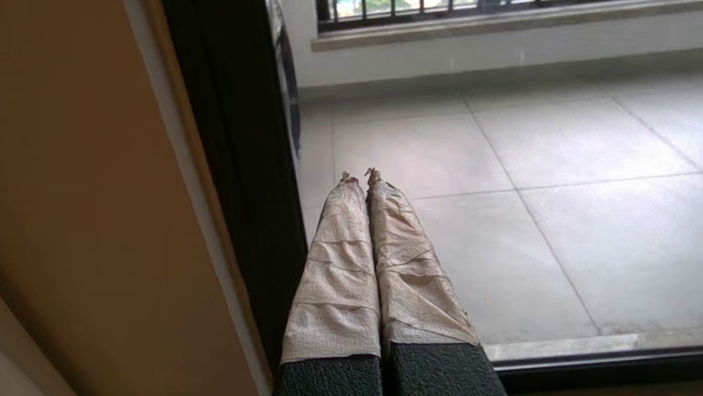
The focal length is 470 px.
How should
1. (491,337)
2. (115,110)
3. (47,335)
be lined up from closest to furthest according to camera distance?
(115,110) < (47,335) < (491,337)

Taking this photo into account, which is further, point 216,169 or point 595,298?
point 595,298

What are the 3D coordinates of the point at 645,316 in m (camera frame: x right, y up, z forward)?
(0.685, -0.278, 1.111)

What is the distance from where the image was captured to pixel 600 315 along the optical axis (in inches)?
44.09

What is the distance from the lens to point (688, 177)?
4.858 feet

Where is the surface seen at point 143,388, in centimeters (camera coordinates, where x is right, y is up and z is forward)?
(-30.6, -28.0, 65.5)

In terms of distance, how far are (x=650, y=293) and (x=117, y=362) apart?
46.43 inches

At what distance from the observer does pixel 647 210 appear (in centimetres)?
137.8

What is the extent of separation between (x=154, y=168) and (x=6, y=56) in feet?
0.476

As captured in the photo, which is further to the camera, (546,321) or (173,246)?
(546,321)

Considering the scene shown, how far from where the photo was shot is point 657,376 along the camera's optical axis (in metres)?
0.941

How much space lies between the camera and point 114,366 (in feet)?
2.000

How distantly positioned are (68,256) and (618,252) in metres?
1.280

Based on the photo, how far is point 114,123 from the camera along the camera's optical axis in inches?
15.91

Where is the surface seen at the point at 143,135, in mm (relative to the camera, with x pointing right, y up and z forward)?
(-189, 57, 418)

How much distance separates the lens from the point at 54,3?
33.7cm

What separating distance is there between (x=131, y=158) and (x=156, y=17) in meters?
0.131

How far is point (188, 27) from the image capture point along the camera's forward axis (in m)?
0.442

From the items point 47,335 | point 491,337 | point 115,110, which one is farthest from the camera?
point 491,337

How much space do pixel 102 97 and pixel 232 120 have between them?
156 mm

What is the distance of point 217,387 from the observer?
695mm

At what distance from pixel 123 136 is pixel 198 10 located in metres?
0.139

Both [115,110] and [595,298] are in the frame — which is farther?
[595,298]
